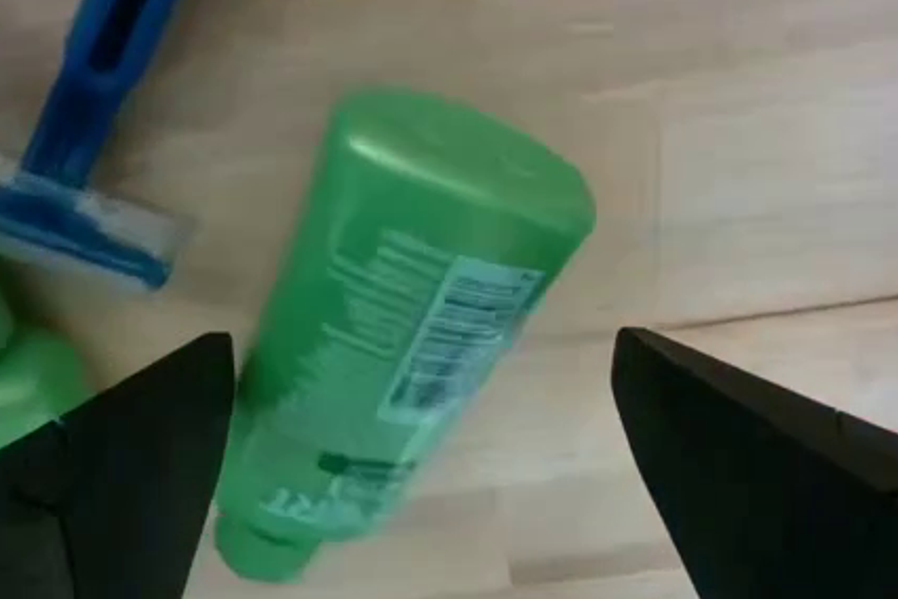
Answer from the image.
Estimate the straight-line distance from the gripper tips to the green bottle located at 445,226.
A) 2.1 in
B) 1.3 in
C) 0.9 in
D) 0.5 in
B) 1.3 in

